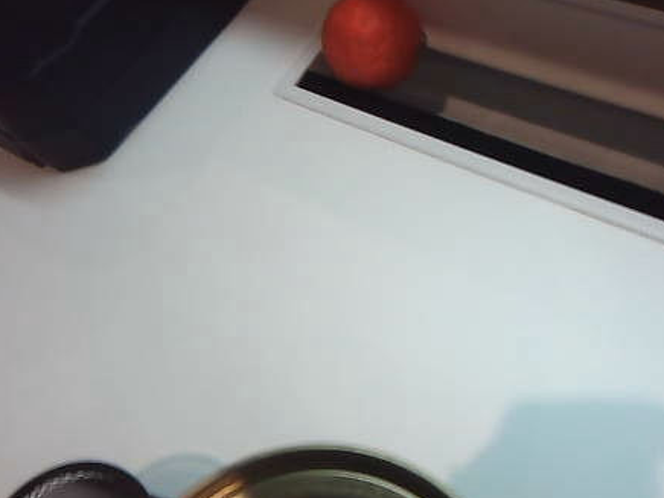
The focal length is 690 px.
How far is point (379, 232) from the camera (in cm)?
46.1
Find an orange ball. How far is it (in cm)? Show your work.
Pixel: (373, 38)
Edges: (322, 38), (424, 38)
Apparent size = 424 − 322 = 102 px
Physical size ≈ 7.3 cm
Distance from the camera = focal length × physical size ÷ apparent size = 690 × 7.3 ÷ 102 = 49.4 cm
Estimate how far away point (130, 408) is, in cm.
44.3
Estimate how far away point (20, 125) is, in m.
0.496
